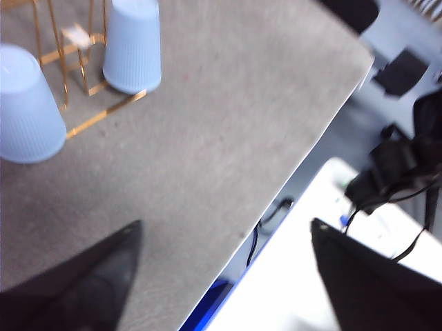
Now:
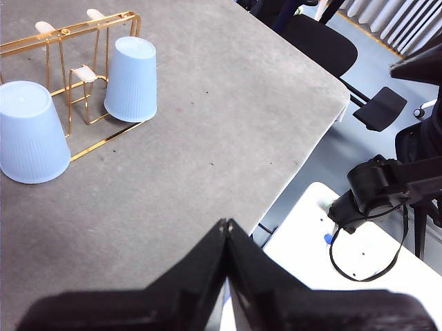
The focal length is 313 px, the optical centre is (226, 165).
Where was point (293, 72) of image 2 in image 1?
[311, 33]
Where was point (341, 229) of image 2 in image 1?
[359, 211]
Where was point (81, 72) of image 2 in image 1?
[74, 35]
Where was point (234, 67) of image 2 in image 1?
[247, 26]
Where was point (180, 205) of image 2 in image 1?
[188, 184]
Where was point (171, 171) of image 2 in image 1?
[178, 147]
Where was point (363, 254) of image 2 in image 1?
[380, 236]
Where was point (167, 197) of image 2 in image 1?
[174, 176]
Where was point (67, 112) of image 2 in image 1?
[62, 80]
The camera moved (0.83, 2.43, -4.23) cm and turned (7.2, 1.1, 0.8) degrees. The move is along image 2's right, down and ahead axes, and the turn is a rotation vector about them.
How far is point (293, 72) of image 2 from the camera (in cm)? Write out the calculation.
Same point in image 1: (311, 33)
Lens distortion: small
Corrected for the turn = (311, 33) rotated by (-7.2, -1.1, -0.8) degrees = (300, 77)
Disparity in x = 300 - 293 = 7 px, too small to triangulate
Depth by eye ~ 82.3 cm
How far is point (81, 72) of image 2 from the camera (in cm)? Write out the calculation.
Same point in image 1: (74, 35)
Lens distortion: small
Corrected for the turn = (74, 35) rotated by (-7.2, -1.1, -0.8) degrees = (72, 80)
Disparity in x = 72 - 81 = -9 px, too small to triangulate
Depth by eye ~ 38.9 cm
